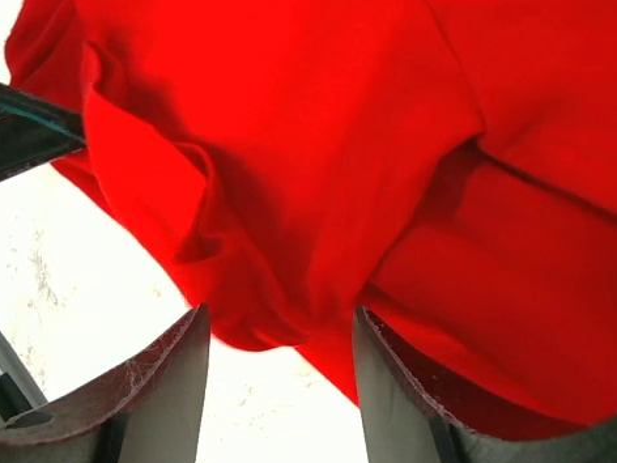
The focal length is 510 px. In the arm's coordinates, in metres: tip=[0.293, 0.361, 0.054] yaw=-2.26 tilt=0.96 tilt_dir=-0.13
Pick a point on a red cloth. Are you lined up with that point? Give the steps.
Red cloth: at (443, 132)
Spot straight below the gripper: (323, 308)
Offset right in the picture ~ 0.037 m
Offset up in the picture ~ 0.055 m
Picture right, in the arm's axes = (cos(yaw), sin(yaw)) = (cos(-2.26), sin(-2.26)) = (-0.636, -0.772)
Picture up, in the arm's axes = (-sin(yaw), cos(yaw)) = (0.772, -0.636)
Move = offset right * picture right + offset up * picture up = 0.037 * (-0.636, -0.772) + 0.055 * (0.772, -0.636) = (0.019, -0.064) m
Target = tip + move = (0.293, 0.361) + (0.019, -0.064) = (0.312, 0.297) m
Distance to move = sqrt(0.019**2 + (-0.064)**2) = 0.067 m
Lined up (within 0.02 m)? 0.067 >= 0.02, so no
